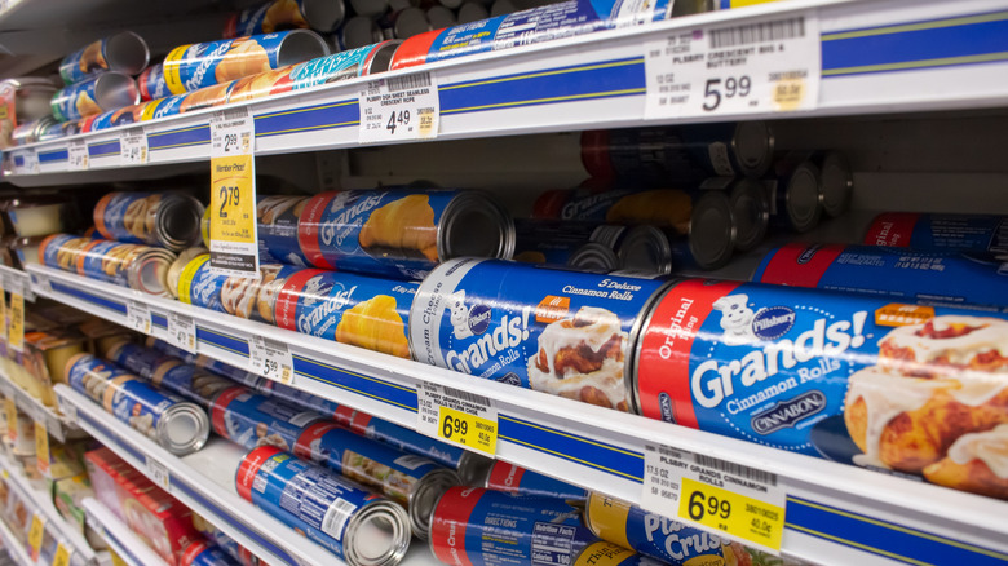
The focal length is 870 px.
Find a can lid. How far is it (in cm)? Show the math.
Location: (712, 230)
Opposite edges: (711, 268), (714, 191)
Apparent span = √((714 - 711)² + (268 - 191)²) = 77 px
Actual span ≈ 5.9 cm
Distance from the camera = focal length × actual span / apparent span = 870 × 5.9 / 77 = 66.7 cm
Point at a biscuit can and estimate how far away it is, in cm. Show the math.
Location: (531, 326)
Opposite edges: (410, 313), (635, 339)
Apparent span = √((635 - 410)² + (339 - 313)²) = 226 px
Actual span ≈ 13.7 cm
Distance from the camera = focal length × actual span / apparent span = 870 × 13.7 / 226 = 52.7 cm
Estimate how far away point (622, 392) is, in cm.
48.3
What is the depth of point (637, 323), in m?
0.48
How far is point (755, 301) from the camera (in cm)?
45.5
